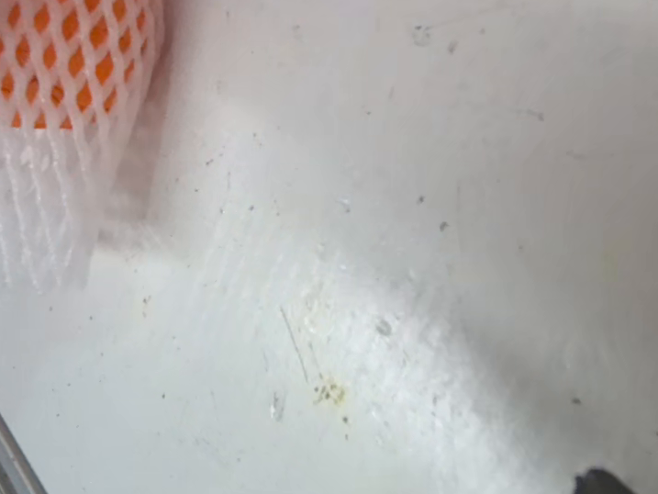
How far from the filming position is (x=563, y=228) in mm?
133

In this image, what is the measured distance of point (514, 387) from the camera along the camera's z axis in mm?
142

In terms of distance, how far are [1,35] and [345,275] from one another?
0.12 m

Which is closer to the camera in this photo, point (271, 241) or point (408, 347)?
point (408, 347)

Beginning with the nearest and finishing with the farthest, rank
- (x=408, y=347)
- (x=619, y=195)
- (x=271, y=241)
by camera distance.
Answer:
(x=619, y=195) < (x=408, y=347) < (x=271, y=241)

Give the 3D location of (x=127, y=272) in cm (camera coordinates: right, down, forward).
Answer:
(-7.2, 0.7, 21.6)

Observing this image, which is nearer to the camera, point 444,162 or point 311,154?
point 444,162

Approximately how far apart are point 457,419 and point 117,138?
12.5cm

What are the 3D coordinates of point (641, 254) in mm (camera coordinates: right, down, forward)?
(60, 0, 126)

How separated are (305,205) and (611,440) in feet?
0.28

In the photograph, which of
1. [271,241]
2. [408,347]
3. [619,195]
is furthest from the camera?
[271,241]

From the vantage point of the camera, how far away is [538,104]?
13.4 cm

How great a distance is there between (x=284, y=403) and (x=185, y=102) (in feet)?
0.30

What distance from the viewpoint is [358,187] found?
0.526ft

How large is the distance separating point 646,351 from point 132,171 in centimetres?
16.2

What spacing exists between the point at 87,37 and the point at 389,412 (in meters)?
0.13

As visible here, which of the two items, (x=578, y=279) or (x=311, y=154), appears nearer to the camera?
(x=578, y=279)

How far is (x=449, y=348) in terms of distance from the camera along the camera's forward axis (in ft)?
0.49

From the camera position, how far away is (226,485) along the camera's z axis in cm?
19.2

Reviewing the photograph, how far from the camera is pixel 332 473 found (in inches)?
6.70

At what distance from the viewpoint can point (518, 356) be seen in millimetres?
140

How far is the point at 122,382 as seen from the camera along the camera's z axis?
0.22 meters

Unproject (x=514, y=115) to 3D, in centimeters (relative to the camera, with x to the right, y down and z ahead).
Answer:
(4.0, -2.8, 13.7)
